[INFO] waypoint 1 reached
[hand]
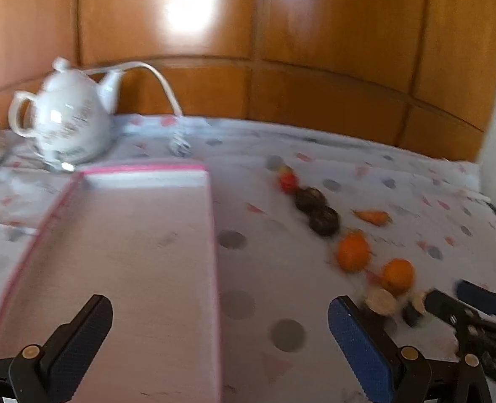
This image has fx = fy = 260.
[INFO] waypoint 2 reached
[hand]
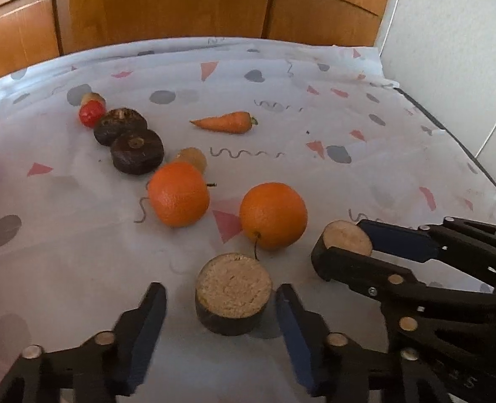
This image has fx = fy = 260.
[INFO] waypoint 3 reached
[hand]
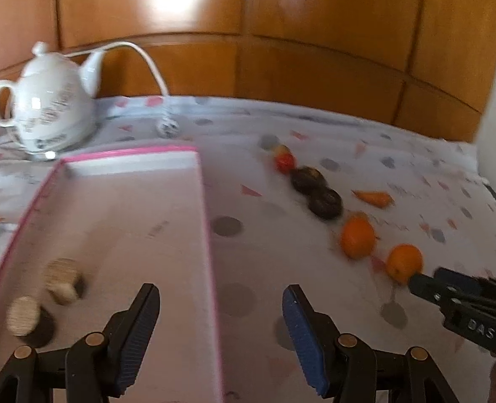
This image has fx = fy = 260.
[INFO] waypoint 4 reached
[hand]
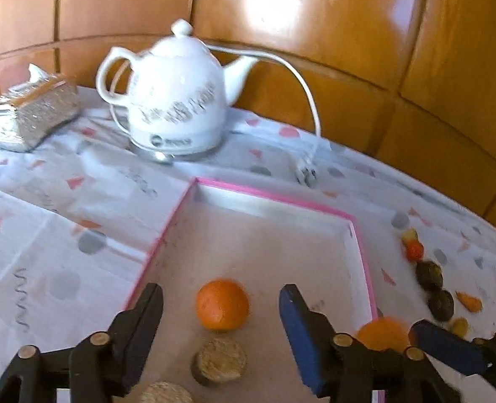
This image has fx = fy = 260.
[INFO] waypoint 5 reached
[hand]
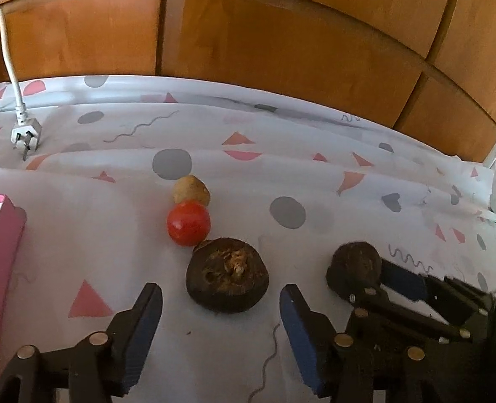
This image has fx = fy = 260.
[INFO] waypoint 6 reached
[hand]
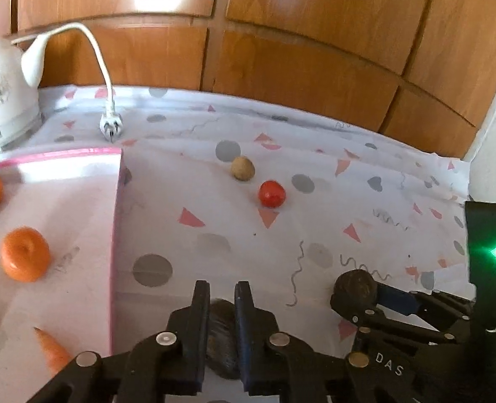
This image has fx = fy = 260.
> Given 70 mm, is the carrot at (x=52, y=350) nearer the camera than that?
No.
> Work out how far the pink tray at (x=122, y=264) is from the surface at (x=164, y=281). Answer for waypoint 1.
Close to 50 mm.
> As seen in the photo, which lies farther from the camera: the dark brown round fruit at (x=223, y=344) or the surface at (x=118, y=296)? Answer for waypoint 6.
The more distant is the surface at (x=118, y=296).
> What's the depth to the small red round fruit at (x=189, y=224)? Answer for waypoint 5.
The small red round fruit at (x=189, y=224) sits about 152 mm away.
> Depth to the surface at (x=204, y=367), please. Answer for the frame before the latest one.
112 mm from the camera.
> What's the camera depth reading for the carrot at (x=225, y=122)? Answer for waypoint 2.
Roughly 234 mm from the viewpoint.
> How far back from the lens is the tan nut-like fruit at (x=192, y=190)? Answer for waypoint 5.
I'd say 168 mm.
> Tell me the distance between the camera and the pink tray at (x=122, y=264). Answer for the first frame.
Somewhere near 223 mm.
